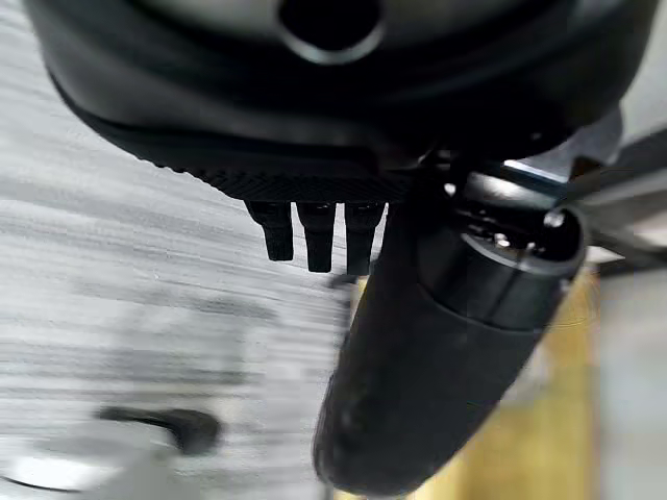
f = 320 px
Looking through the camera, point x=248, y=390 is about 56 cm away.
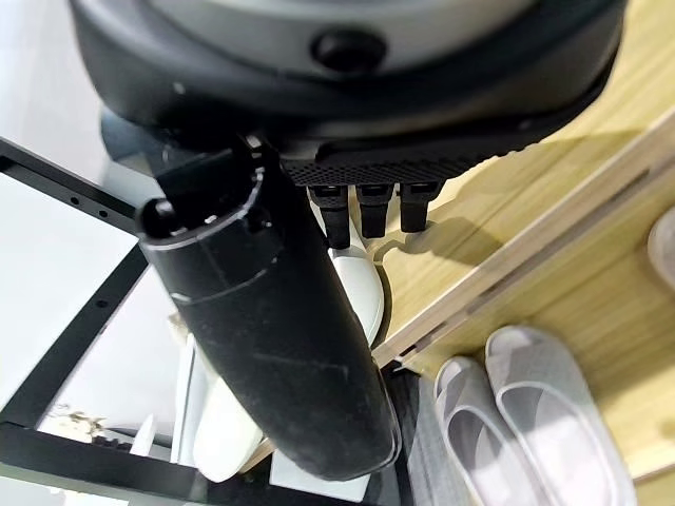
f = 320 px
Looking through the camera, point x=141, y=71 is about 5 cm away.
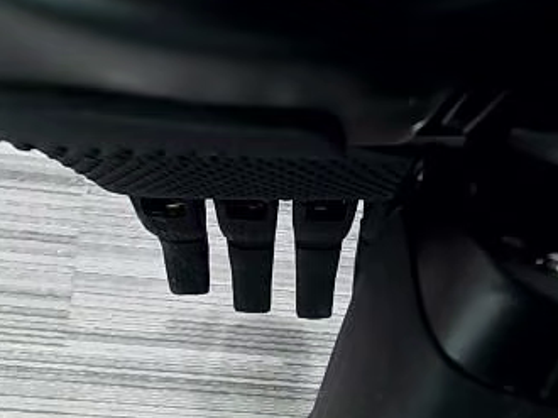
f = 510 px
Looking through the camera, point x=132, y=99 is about 6 cm away.
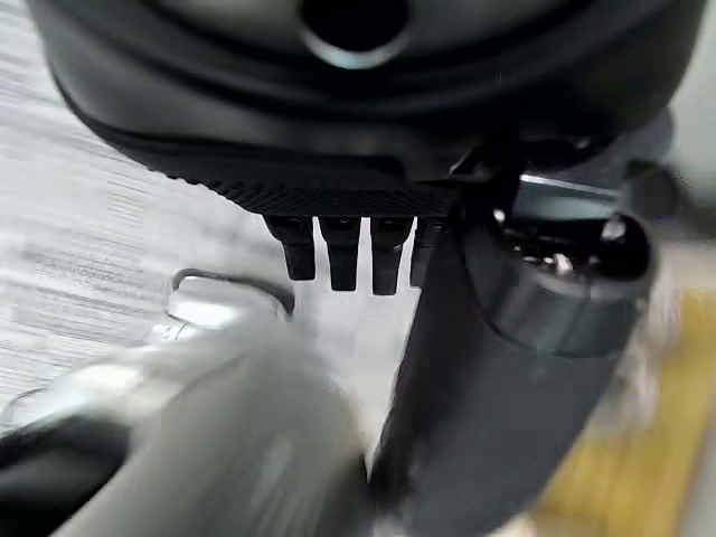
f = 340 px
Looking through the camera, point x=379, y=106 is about 5 cm away.
